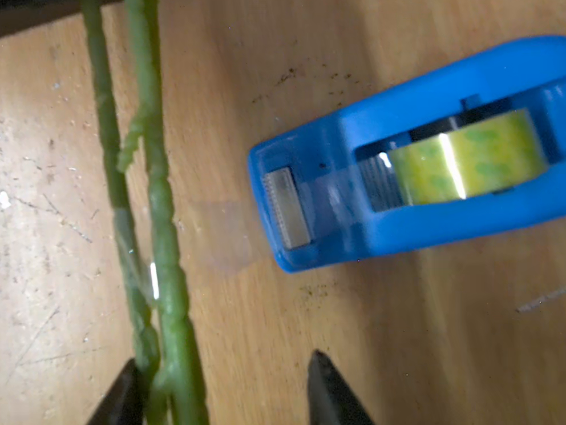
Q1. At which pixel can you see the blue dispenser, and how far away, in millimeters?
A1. (404,228), 141 mm

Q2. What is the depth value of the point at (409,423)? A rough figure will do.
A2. Its depth is about 184 mm.

